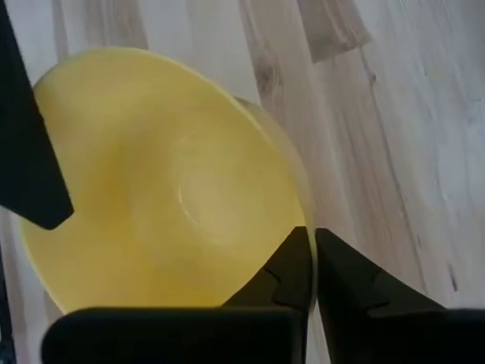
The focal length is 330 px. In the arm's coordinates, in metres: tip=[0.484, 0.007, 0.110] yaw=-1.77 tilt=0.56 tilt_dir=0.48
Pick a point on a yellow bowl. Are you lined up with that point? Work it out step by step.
Yellow bowl: pixel (179, 171)
Going straight down, the gripper lands at: (362, 223)
Offset right in the picture ≈ -0.064 m
Offset up in the picture ≈ 0.026 m
Picture right, in the arm's axes = (cos(yaw), sin(yaw)) = (cos(-1.77), sin(-1.77)) = (-0.198, -0.980)
Picture up, in the arm's axes = (-sin(yaw), cos(yaw)) = (0.980, -0.198)
Move = offset right * picture right + offset up * picture up = -0.064 * (-0.198, -0.980) + 0.026 * (0.980, -0.198) = (0.038, 0.058) m
Goal = tip + move = (0.484, 0.007) + (0.038, 0.058) = (0.522, 0.065) m
Distance to move = sqrt(0.038^2 + 0.058^2) = 0.069 m
Lined up (within 0.02 m)? 0.069 >= 0.02, so no
